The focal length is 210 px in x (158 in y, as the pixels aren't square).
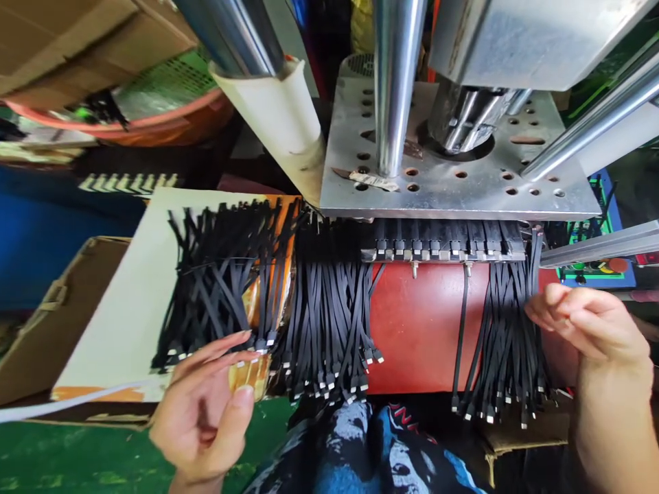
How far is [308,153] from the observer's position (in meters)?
0.256

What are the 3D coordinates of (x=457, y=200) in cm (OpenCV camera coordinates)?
(12.0, -5.9, 17.9)

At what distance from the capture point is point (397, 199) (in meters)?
0.192

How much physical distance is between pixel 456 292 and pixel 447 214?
205 mm

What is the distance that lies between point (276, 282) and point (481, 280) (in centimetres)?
32.5

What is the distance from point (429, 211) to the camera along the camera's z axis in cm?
18.5

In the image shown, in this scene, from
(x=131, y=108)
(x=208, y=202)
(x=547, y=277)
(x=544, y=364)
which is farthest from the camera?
(x=131, y=108)

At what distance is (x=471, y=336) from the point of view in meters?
0.274

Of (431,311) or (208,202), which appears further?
(208,202)

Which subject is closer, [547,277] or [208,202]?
[547,277]

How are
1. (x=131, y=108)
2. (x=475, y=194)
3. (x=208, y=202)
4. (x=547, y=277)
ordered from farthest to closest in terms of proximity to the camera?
1. (x=131, y=108)
2. (x=208, y=202)
3. (x=547, y=277)
4. (x=475, y=194)

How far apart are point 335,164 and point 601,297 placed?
313mm

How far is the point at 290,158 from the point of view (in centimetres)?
26.4

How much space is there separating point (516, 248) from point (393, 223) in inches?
6.40

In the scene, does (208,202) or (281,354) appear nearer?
(281,354)

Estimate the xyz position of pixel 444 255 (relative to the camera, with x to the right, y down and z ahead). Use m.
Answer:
(0.139, 0.014, 0.235)

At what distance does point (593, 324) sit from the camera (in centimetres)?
13.1

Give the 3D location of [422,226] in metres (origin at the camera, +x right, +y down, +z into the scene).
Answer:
(0.116, -0.034, 0.251)

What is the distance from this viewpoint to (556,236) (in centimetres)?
32.6

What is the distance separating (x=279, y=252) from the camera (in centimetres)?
37.9

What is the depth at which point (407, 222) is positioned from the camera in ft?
0.845

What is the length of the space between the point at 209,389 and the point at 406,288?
0.262 meters

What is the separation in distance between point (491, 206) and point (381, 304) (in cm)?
23.8
